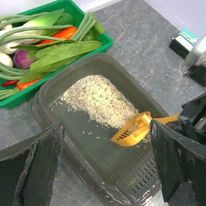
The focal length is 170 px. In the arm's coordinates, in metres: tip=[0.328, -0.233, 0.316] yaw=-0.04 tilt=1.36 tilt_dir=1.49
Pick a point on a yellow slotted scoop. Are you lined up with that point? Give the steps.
Yellow slotted scoop: pixel (135, 129)
Going straight down, the gripper lands at: (89, 167)
Gap right in the image ≈ 0.089 m
Gap up in the image ≈ 0.069 m
Image right, in the arm's axes = (cos(yaw), sin(yaw)) = (cos(-0.04), sin(-0.04)) = (0.999, -0.040)
Image up, in the arm's axes = (-sin(yaw), cos(yaw)) = (0.040, 0.999)
Move = gap right × image right + gap up × image up = 0.089 × (0.999, -0.040) + 0.069 × (0.040, 0.999) = (0.092, 0.065) m
Target = tip + move = (0.328, -0.233) + (0.092, 0.065) = (0.420, -0.168) m
Distance to move = √(0.092² + 0.065²) = 0.113 m
Lined up (within 0.02 m)? 0.113 ≥ 0.02, so no
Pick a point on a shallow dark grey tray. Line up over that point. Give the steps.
Shallow dark grey tray: pixel (41, 112)
Going straight down, the gripper lands at: (89, 167)
Gap right in the image ≈ -0.111 m
Gap up in the image ≈ 0.098 m
Image right, in the arm's axes = (cos(yaw), sin(yaw)) = (cos(-0.04), sin(-0.04)) = (0.999, -0.040)
Image up, in the arm's axes = (-sin(yaw), cos(yaw)) = (0.040, 0.999)
Move = gap right × image right + gap up × image up = -0.111 × (0.999, -0.040) + 0.098 × (0.040, 0.999) = (-0.107, 0.102) m
Target = tip + move = (0.328, -0.233) + (-0.107, 0.102) = (0.221, -0.131) m
Distance to move = √((-0.107)² + 0.102²) = 0.148 m
Lined up before moving (within 0.02 m)? 0.148 ≥ 0.02, so no
